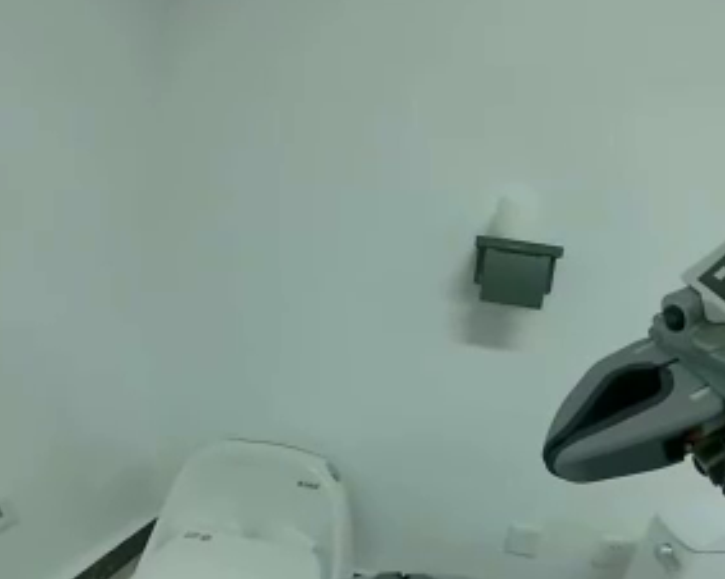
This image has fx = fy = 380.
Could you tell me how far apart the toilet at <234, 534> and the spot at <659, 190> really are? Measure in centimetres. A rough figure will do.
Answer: It comes to 122 centimetres.
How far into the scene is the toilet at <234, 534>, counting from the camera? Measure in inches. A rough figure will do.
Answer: I'd say 28 inches.
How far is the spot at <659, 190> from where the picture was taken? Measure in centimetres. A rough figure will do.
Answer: Approximately 75 centimetres.
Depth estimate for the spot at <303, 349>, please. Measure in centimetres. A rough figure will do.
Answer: Roughly 103 centimetres from the viewpoint.
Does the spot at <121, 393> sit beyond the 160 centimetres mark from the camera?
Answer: no
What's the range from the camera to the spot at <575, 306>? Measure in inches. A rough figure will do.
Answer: I'd say 32 inches.
